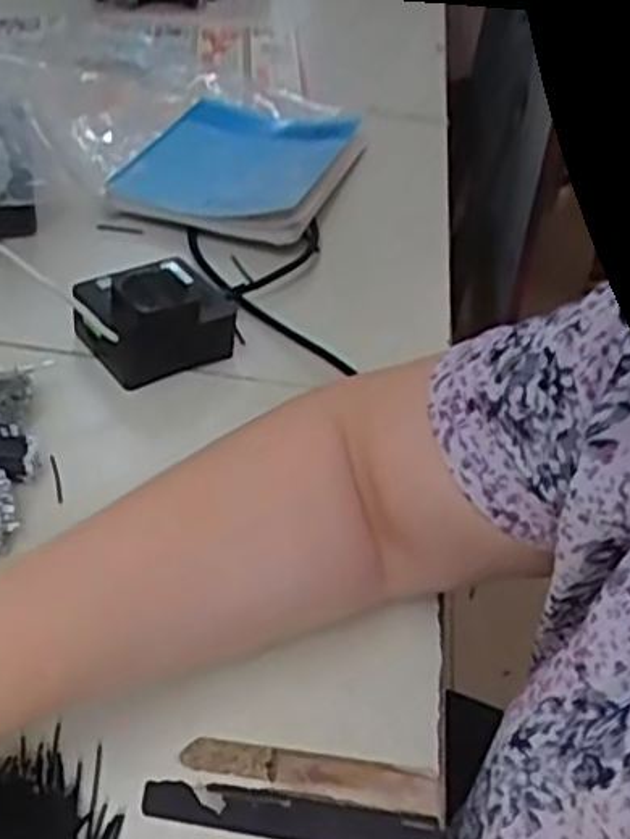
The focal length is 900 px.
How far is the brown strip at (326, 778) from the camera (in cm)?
36.0
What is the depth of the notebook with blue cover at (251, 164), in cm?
72.0
